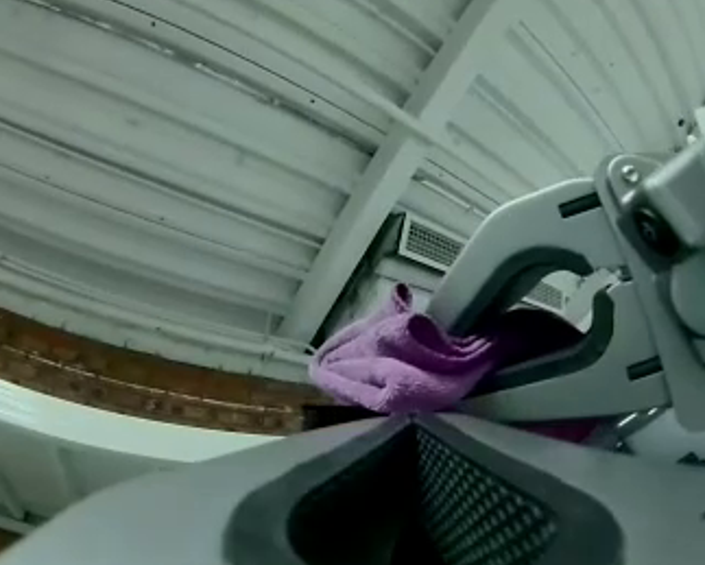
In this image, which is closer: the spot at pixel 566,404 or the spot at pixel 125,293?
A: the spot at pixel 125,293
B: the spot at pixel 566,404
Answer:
B
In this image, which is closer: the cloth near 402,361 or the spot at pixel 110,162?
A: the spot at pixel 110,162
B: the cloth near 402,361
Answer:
B
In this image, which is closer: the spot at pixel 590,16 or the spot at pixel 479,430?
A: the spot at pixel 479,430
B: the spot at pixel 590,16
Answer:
A
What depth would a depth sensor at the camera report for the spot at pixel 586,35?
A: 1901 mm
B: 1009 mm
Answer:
B
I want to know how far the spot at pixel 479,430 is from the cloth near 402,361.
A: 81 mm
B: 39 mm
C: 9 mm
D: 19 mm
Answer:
B
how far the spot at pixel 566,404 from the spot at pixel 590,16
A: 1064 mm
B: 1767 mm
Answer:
B
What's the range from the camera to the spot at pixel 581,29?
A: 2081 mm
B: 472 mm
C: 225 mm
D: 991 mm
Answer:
D
